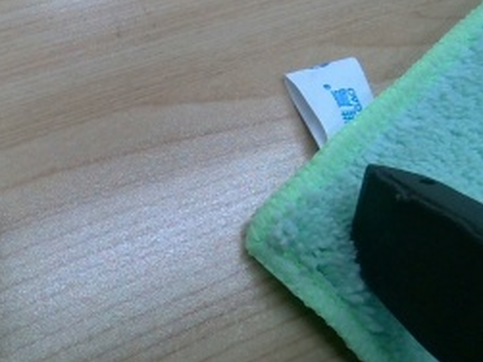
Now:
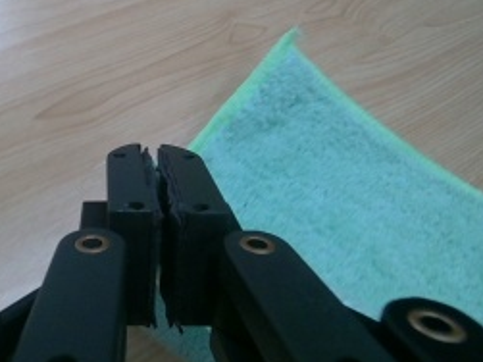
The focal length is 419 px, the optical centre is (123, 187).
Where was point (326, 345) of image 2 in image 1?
on the gripper
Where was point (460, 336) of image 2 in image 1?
on the gripper
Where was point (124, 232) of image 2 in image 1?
on the gripper
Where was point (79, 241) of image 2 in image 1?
on the gripper
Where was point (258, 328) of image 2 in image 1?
on the gripper
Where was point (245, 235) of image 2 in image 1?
on the gripper
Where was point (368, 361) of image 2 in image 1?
on the gripper
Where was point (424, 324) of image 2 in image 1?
on the gripper
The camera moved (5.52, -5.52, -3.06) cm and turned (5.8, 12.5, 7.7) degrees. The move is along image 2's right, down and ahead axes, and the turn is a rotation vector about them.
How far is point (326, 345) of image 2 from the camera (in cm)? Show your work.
Same point in image 1: it moves with the camera, so can't triangulate
Depth by eye: about 5.5 cm
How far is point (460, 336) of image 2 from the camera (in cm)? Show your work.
Same point in image 1: it moves with the camera, so can't triangulate
Depth by eye: about 6.0 cm
